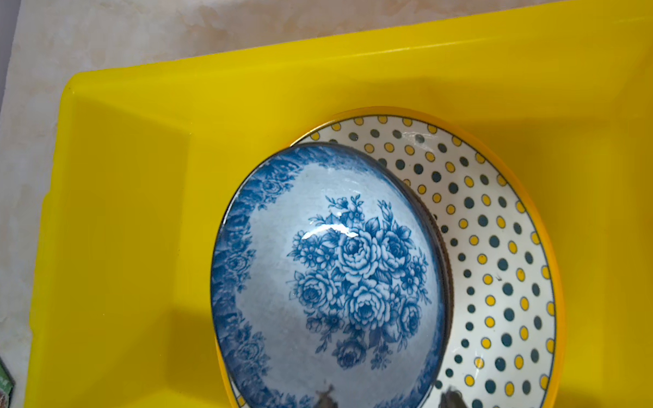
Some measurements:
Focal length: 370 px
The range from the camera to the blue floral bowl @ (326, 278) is 20.5 centimeters.
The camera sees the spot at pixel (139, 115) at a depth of 32.0 centimeters.
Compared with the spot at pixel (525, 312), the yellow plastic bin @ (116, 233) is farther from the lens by 14.4 centimeters.
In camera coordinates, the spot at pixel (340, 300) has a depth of 20.1 centimeters.
